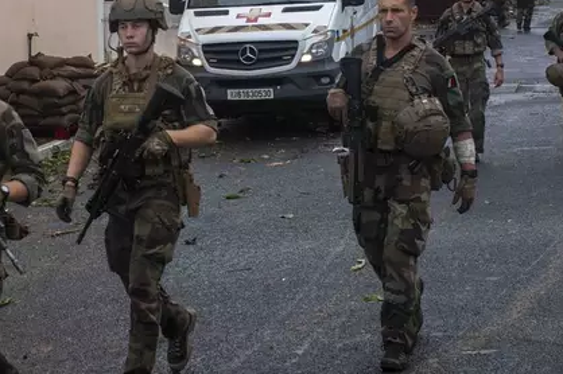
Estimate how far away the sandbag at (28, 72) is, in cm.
1632.8
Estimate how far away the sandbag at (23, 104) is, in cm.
1606.2
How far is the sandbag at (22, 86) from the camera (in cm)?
1618.8
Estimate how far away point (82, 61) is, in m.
16.906
